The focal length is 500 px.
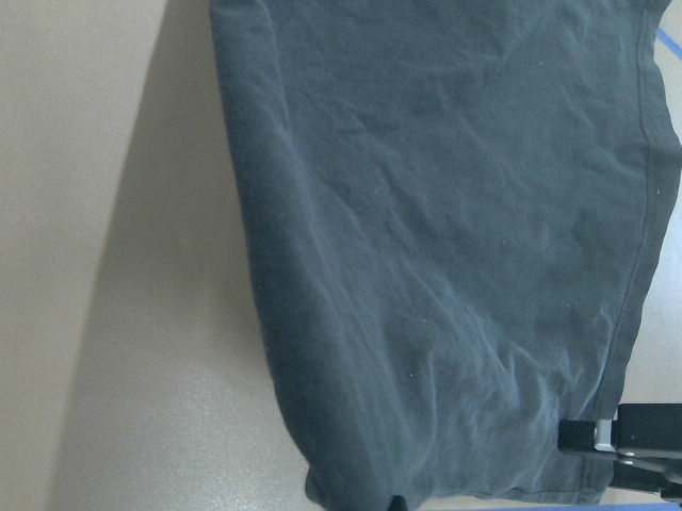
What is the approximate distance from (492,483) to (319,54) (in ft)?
0.849

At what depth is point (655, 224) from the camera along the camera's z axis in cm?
36.9

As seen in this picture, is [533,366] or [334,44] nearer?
[334,44]

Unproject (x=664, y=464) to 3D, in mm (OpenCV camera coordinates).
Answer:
(196, 126, 299)

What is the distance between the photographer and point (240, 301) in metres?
0.223

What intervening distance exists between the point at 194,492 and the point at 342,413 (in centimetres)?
9.1

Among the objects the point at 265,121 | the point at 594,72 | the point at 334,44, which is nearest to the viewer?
the point at 265,121

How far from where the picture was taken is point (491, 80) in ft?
0.984

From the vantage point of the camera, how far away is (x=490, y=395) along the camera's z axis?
28.1cm

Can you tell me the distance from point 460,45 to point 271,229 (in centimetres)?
17.3

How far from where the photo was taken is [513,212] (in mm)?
306

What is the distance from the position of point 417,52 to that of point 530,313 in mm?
171

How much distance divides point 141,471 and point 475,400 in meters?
0.173

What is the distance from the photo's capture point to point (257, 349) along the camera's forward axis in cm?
22.7

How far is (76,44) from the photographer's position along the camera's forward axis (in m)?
0.187

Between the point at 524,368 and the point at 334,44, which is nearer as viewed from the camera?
the point at 334,44

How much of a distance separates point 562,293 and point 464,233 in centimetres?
9.6

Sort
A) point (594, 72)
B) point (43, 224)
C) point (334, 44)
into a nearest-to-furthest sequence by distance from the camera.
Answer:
point (43, 224), point (334, 44), point (594, 72)

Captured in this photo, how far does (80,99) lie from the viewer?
0.617 feet

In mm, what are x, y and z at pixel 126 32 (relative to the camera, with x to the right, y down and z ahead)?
(-86, -90, 197)

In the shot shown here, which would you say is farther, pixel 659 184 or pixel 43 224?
pixel 659 184

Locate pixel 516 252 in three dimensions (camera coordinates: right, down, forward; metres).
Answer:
(0.108, -0.003, 0.306)

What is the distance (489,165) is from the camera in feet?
0.979
